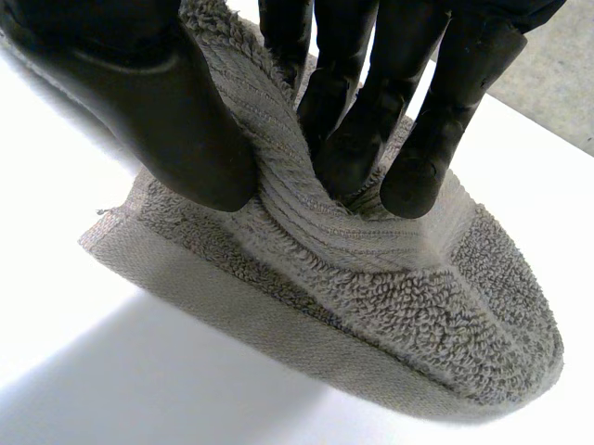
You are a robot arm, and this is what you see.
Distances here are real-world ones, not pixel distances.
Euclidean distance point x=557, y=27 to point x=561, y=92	0.09 meters
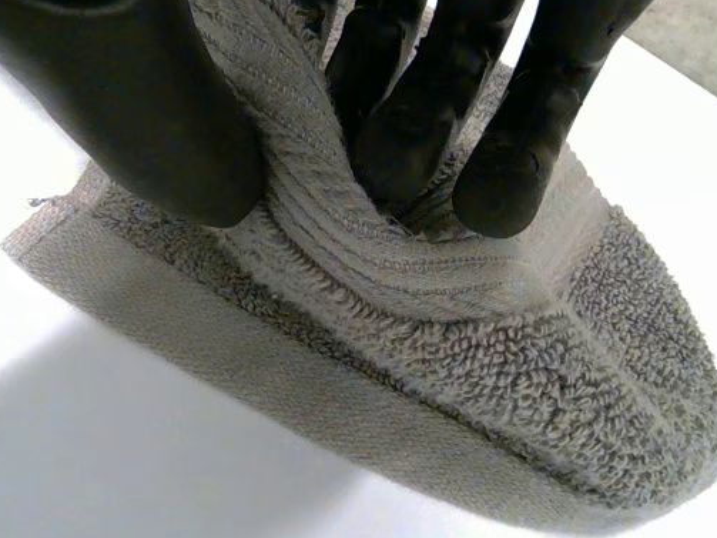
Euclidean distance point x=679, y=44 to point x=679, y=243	0.29 meters
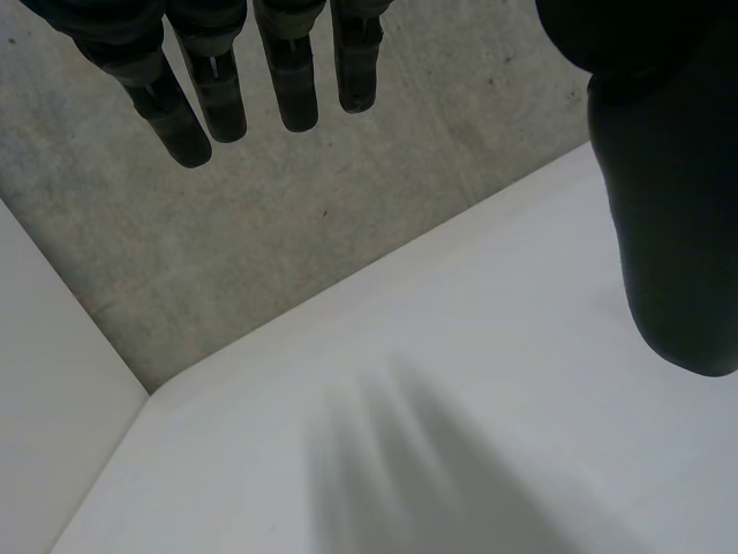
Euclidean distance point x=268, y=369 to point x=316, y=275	0.22 meters
